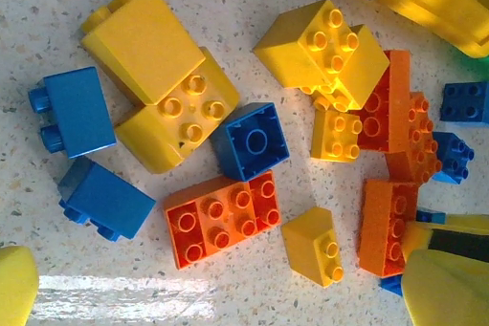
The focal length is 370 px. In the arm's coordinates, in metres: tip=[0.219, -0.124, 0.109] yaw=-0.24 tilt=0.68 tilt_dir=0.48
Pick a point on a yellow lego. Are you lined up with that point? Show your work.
Yellow lego: pixel (310, 238)
Going straight down, the gripper lands at: (132, 207)
Gap right in the image ≈ 0.103 m
Gap up in the image ≈ -0.031 m
Image right, in the arm's axes = (cos(yaw), sin(yaw)) = (cos(-0.24), sin(-0.24)) = (0.971, -0.238)
Image up, in the arm's axes = (-sin(yaw), cos(yaw)) = (0.238, 0.971)
Move = gap right × image right + gap up × image up = 0.103 × (0.971, -0.238) + (-0.031) × (0.238, 0.971) = (0.093, -0.055) m
Goal = tip + move = (0.219, -0.124) + (0.093, -0.055) = (0.312, -0.179) m
Length of the move = √(0.093² + (-0.055)²) = 0.108 m
Lined up (within 0.02 m)? 0.108 ≥ 0.02, so no
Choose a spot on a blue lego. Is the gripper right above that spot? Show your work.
Blue lego: pixel (72, 95)
Going straight down, the gripper lands at: (132, 207)
Gap right in the image ≈ -0.022 m
Gap up in the image ≈ 0.045 m
Image right, in the arm's axes = (cos(yaw), sin(yaw)) = (cos(-0.24), sin(-0.24)) = (0.971, -0.238)
Image up, in the arm's axes = (-sin(yaw), cos(yaw)) = (0.238, 0.971)
Move = gap right × image right + gap up × image up = -0.022 × (0.971, -0.238) + 0.045 × (0.238, 0.971) = (-0.011, 0.049) m
Goal = tip + move = (0.219, -0.124) + (-0.011, 0.049) = (0.208, -0.075) m
Length of the move = √((-0.011)² + 0.049²) = 0.050 m
Lined up (within 0.02 m)? 0.050 ≥ 0.02, so no
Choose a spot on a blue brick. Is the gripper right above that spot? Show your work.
Blue brick: pixel (472, 104)
Going straight down, the gripper lands at: (132, 207)
Gap right in the image ≈ 0.269 m
Gap up in the image ≈ 0.045 m
Image right, in the arm's axes = (cos(yaw), sin(yaw)) = (cos(-0.24), sin(-0.24)) = (0.971, -0.238)
Image up, in the arm's axes = (-sin(yaw), cos(yaw)) = (0.238, 0.971)
Move = gap right × image right + gap up × image up = 0.269 × (0.971, -0.238) + 0.045 × (0.238, 0.971) = (0.272, -0.020) m
Goal = tip + move = (0.219, -0.124) + (0.272, -0.020) = (0.491, -0.144) m
Length of the move = √(0.272² + (-0.020)²) = 0.273 m
Lined up (within 0.02 m)? 0.273 ≥ 0.02, so no
